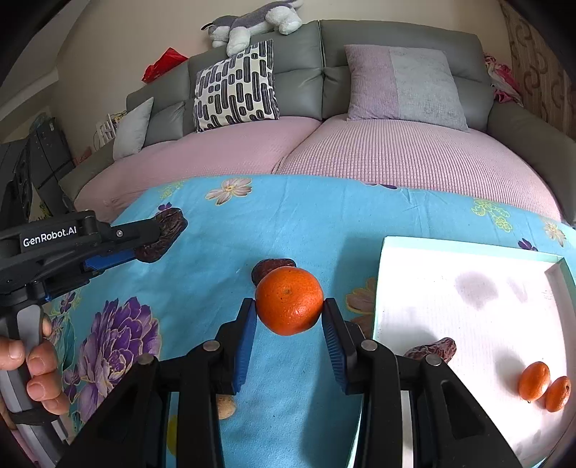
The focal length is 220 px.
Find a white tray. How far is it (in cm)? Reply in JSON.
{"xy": [468, 288], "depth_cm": 15.9}
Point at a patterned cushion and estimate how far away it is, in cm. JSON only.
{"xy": [235, 88], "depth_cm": 65.7}
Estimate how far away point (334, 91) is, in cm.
68.7
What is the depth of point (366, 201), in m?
0.277
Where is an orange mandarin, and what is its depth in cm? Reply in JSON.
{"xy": [289, 302], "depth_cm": 10.5}
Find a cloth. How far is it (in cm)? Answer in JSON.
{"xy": [323, 223], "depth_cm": 26.2}
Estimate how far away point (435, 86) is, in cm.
41.7
